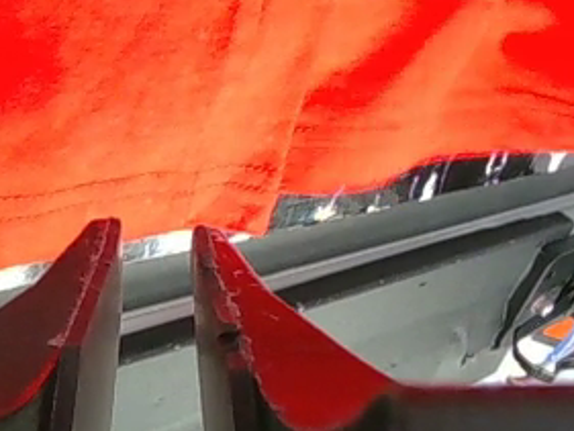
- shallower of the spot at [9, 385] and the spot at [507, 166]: spot at [9, 385]
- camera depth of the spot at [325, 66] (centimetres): 23
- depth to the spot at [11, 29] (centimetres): 15
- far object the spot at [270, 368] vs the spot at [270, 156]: spot at [270, 156]
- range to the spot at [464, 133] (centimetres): 29
